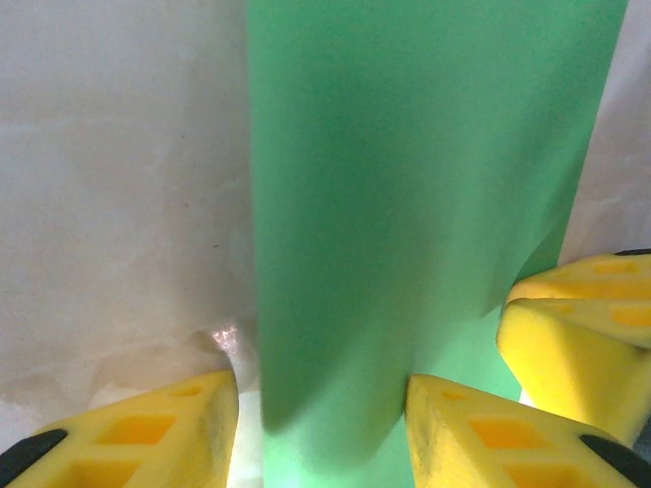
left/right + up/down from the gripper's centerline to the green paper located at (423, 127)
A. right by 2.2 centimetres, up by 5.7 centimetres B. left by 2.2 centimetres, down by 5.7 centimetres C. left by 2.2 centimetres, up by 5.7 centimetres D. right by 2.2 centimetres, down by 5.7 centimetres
A.
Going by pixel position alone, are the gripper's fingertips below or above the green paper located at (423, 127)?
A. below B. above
A.
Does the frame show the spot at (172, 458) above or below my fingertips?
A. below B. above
A.
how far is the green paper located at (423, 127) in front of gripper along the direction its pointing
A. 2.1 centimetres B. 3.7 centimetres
A.
